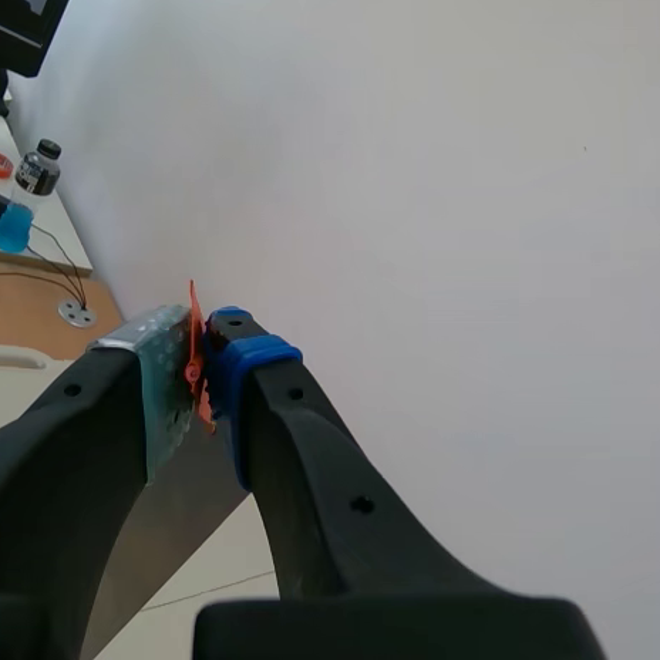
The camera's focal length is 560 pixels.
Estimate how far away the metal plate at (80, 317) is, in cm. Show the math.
Actual size: about 7.0 cm
Edge pixels: (60, 304), (93, 325)
Apparent size = sqrt((93 - 60)^2 + (325 - 304)^2) = 39 px
Distance = focal length * actual size / apparent size = 560 * 7.0 / 39 = 100.5 cm
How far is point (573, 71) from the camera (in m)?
0.574
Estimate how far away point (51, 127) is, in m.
1.416
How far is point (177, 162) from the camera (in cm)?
103.7
